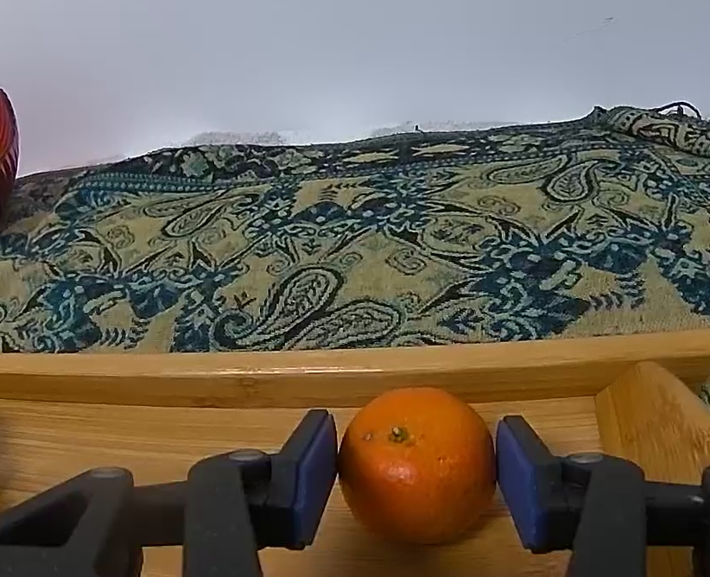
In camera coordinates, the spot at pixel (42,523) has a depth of 8 cm.
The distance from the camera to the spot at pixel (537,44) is 49 cm.
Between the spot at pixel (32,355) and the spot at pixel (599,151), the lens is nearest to the spot at pixel (32,355).
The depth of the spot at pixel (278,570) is 17 cm.
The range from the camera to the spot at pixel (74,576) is 6 cm.
